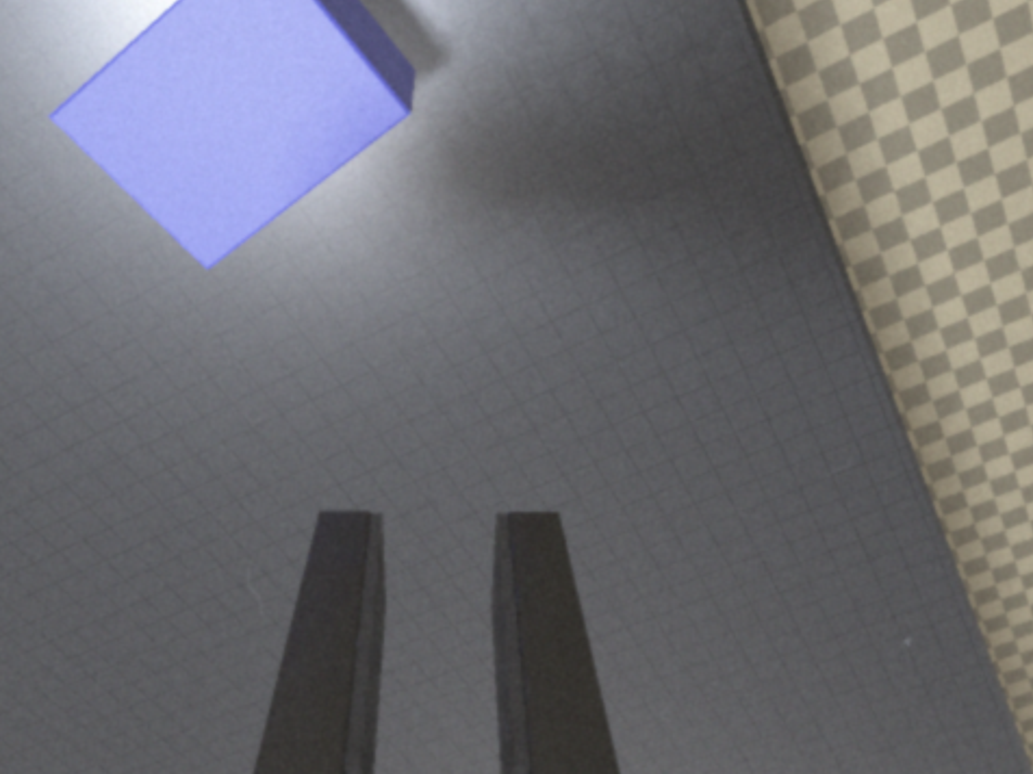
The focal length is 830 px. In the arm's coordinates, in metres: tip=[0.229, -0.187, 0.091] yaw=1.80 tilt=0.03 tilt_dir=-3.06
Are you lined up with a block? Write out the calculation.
Block: at (244, 94)
Going straight down, the gripper lands at: (439, 226)
Offset right in the image ~ -0.032 m
Offset up in the image ~ 0.036 m
Image right, in the arm's axes = (cos(yaw), sin(yaw)) = (cos(1.80), sin(1.80)) = (-0.227, 0.974)
Image up, in the arm's axes = (-sin(yaw), cos(yaw)) = (-0.974, -0.227)
Move = offset right * image right + offset up * image up = -0.032 * (-0.227, 0.974) + 0.036 * (-0.974, -0.227) = (-0.028, -0.039) m
Goal = tip + move = (0.229, -0.187) + (-0.028, -0.039) = (0.201, -0.226) m
Distance to move = sqrt((-0.028)**2 + (-0.039)**2) = 0.048 m
Lined up (within 0.02 m)? 0.048 >= 0.02, so no
